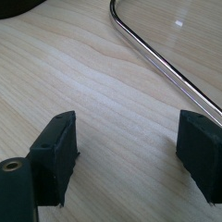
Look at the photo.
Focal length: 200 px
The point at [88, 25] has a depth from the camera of 16 cm.
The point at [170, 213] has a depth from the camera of 9 cm.
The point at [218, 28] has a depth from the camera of 16 cm.
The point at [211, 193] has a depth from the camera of 7 cm.
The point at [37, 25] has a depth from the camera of 16 cm.
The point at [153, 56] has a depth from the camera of 14 cm.
